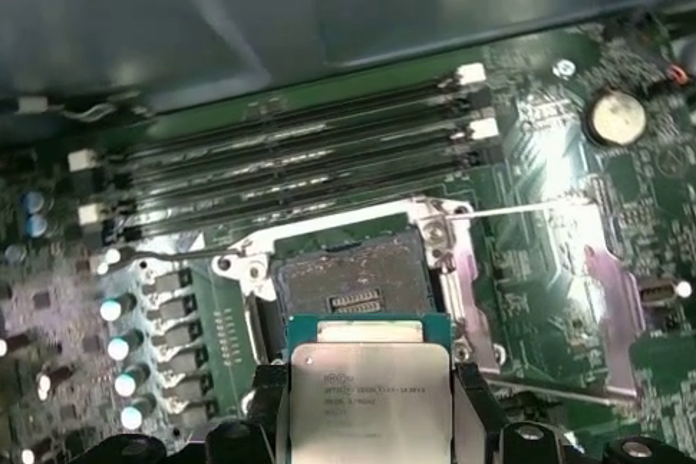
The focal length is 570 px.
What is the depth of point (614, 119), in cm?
21.5
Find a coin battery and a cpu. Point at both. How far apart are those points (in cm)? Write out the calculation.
Coin battery: pixel (619, 114), depth ≈ 21.6 cm
Cpu: pixel (366, 410), depth ≈ 15.0 cm
Gap across the image ≈ 13.0 cm
Depth gap = 21.6 − 15.0 = 6.6 cm
Total distance = √(gap across the image² + depth gap²) = √(13.0² + 6.6²) = 14.6 cm
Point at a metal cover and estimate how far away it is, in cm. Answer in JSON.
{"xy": [619, 311], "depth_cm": 21.5}
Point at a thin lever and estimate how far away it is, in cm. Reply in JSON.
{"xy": [518, 207], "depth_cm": 22.1}
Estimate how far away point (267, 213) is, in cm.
22.3
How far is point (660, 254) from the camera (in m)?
0.218
